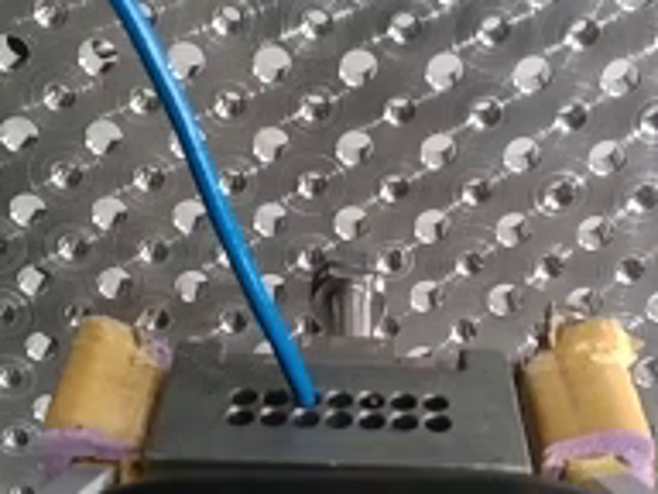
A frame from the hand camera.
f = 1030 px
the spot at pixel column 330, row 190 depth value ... 0.252 m.
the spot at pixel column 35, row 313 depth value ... 0.270 m.
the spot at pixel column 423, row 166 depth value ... 0.248 m.
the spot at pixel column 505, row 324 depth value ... 0.268 m.
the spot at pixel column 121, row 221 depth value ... 0.257 m.
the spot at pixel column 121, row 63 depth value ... 0.237 m.
